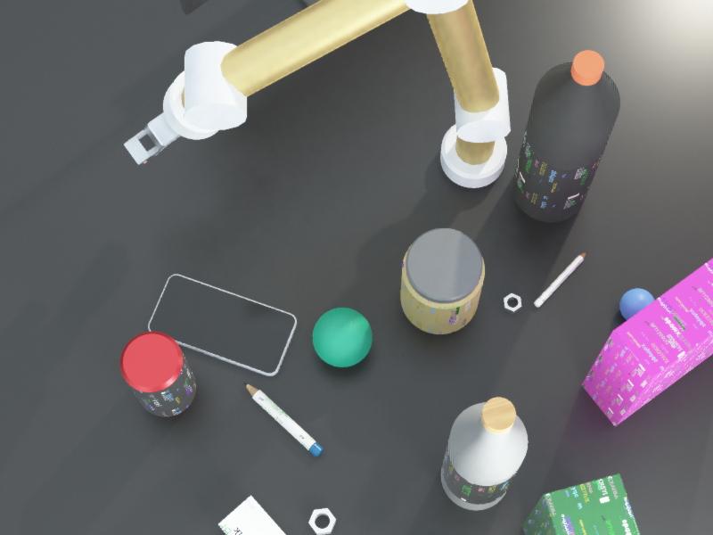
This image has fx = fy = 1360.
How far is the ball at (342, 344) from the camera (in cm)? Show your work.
Actual size ≈ 6.5 cm
Edges: (342, 308), (342, 366)
Size in the image = 366 − 308 = 58 px
Depth = focal length × actual size ÷ size in the image = 1360 × 6.5 ÷ 58 = 152.4 cm
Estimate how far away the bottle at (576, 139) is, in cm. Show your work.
Actual size ≈ 8.6 cm
Edges: (528, 121), (604, 150)
Size in the image = √((604 − 528)² + (150 − 121)²) = 81 px
Depth = focal length × actual size ÷ size in the image = 1360 × 8.6 ÷ 81 = 144.4 cm
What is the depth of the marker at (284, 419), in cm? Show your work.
Actual size ≈ 11.9 cm
Edges: (244, 382), (320, 453)
Size in the image = √((320 − 244)² + (453 − 382)²) = 104 px
Depth = focal length × actual size ÷ size in the image = 1360 × 11.9 ÷ 104 = 155.6 cm
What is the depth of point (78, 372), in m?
1.542
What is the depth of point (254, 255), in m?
1.586
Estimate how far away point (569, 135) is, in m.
1.374
